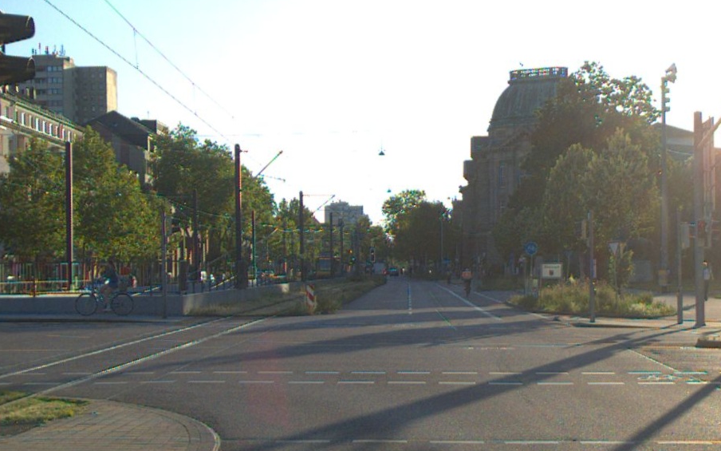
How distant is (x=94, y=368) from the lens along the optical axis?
70.9ft

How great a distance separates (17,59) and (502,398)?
8.48 m

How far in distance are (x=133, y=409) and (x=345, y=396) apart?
2.76 meters

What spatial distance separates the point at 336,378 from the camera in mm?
18594

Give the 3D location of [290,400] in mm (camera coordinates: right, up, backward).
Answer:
(-842, -2014, -15642)

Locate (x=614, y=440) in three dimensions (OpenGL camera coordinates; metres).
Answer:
(2.34, -1.89, -11.70)

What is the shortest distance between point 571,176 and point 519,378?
51.2 meters

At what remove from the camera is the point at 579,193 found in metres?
68.6

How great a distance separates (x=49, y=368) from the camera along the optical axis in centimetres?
2165

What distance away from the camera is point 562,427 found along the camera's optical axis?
42.0 feet

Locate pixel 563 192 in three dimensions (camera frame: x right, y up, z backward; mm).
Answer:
(10899, 1665, -68716)

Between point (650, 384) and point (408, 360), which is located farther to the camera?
point (408, 360)

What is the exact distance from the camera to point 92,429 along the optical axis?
1259 cm

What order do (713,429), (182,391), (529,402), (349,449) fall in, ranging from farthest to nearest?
(182,391), (529,402), (713,429), (349,449)

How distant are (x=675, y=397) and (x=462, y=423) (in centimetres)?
399

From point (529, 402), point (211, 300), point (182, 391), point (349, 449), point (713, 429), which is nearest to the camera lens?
point (349, 449)

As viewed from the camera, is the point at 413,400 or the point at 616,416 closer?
the point at 616,416

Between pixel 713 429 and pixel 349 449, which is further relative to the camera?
pixel 713 429

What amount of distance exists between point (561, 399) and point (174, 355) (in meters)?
10.7

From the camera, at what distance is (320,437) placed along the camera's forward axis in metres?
12.1

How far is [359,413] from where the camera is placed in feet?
46.3

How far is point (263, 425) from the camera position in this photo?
42.7 ft

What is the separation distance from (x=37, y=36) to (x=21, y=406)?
752 centimetres
